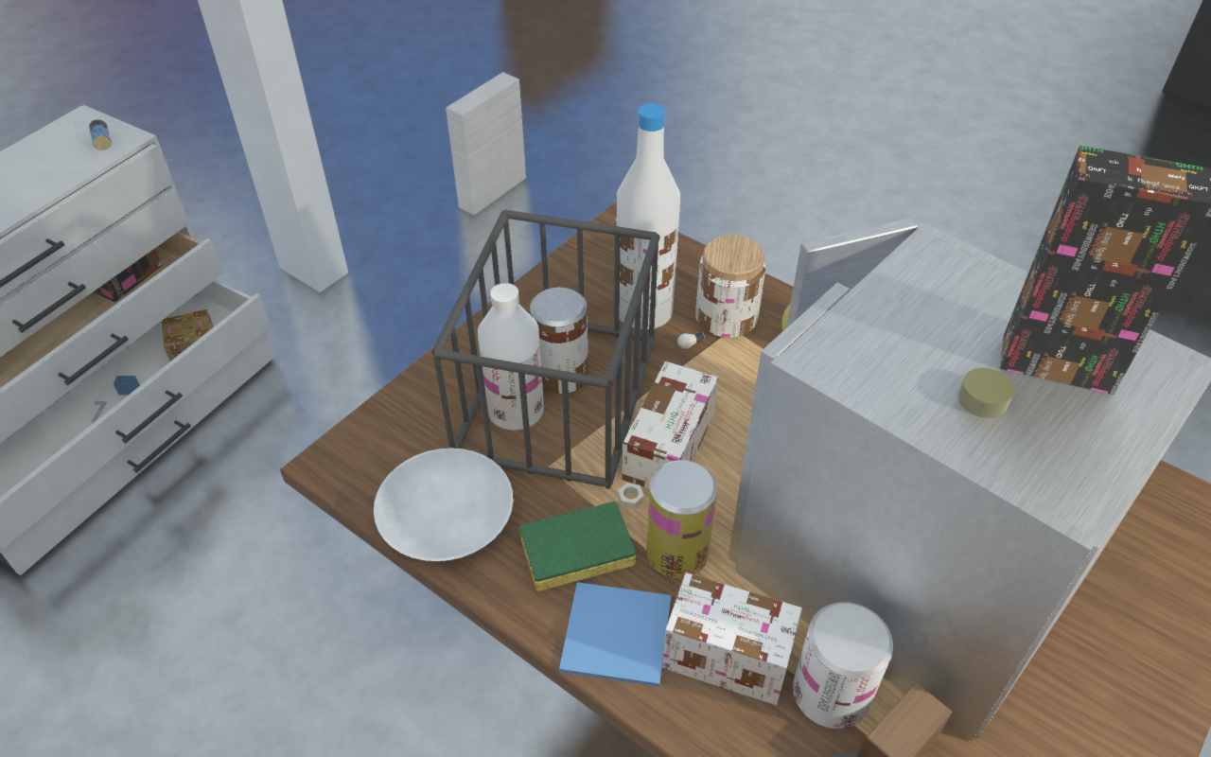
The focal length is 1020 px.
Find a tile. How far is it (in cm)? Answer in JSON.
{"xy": [616, 634], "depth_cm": 101.4}
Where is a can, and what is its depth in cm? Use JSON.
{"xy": [680, 518], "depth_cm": 98.0}
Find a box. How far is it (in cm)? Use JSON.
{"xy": [730, 638], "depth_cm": 93.2}
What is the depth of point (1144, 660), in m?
1.003
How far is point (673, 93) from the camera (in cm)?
313.5
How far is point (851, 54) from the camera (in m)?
3.294
